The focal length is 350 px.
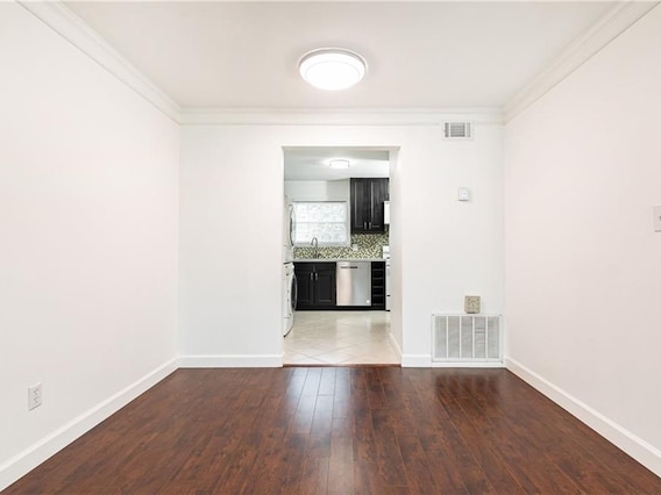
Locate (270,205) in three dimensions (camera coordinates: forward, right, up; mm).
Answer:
(3351, -564, 402)

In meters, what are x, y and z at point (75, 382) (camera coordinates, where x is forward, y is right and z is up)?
(2.08, -1.48, -0.79)

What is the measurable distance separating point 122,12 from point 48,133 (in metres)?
0.78

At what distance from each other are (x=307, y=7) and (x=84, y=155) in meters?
1.57

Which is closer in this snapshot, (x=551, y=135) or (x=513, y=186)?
(x=551, y=135)

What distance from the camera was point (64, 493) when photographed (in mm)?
1588

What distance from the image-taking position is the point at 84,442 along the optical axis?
2036mm

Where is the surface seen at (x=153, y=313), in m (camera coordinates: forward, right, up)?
(2.92, -1.45, -0.54)

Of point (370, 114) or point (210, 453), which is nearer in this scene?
point (210, 453)

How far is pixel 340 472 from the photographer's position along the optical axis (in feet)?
5.60

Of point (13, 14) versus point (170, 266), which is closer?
point (13, 14)

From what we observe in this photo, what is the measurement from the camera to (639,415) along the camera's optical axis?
1.78 meters

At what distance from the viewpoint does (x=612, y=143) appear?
1958 mm

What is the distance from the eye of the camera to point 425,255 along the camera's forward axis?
130 inches

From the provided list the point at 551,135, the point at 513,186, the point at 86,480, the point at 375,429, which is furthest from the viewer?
the point at 513,186

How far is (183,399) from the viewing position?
263cm

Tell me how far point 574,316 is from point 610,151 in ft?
3.45

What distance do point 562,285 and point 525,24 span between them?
1.68 m

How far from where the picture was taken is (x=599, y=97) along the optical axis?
2065 millimetres

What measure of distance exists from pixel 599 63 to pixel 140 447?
11.3ft

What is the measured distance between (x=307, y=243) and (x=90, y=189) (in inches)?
191

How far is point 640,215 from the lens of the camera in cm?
177

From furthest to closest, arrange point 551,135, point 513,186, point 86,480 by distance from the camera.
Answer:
point 513,186
point 551,135
point 86,480
